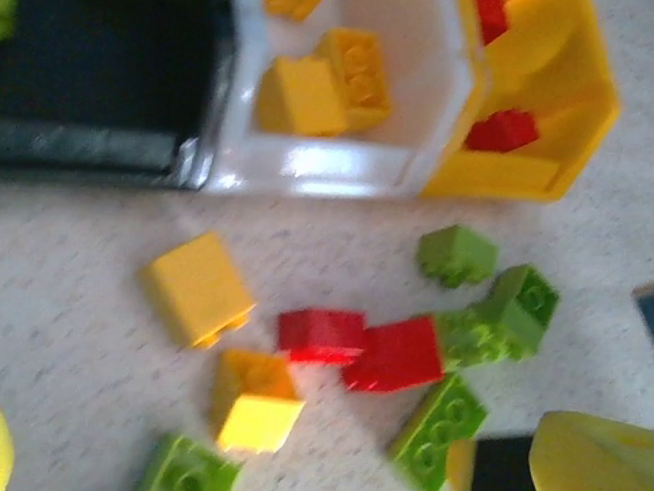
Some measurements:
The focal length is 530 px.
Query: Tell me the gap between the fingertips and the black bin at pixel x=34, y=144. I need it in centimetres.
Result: 15 centimetres
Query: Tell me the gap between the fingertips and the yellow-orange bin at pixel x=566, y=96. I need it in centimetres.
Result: 32 centimetres
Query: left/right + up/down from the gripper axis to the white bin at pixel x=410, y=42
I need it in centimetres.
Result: right: 7 centimetres, up: 4 centimetres
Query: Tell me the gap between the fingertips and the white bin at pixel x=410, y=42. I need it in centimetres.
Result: 24 centimetres
